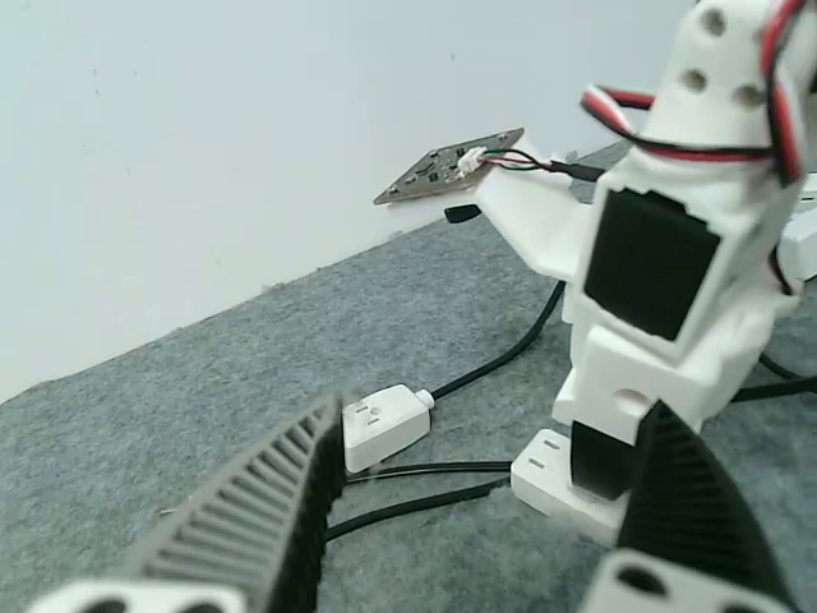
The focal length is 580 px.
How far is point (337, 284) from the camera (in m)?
0.471
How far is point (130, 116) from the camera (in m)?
0.393
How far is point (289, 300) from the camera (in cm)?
46.9
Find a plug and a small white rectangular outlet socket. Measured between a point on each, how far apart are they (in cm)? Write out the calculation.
Plug: at (389, 420), depth ≈ 29.1 cm
Small white rectangular outlet socket: at (540, 471), depth ≈ 24.6 cm
Offset in the image plane ≈ 6.7 cm
Depth offset = 29.1 - 24.6 = 4.5 cm
Distance = √(offset in the image plane² + depth offset²) = √(6.7² + 4.5²) = 8.1 cm
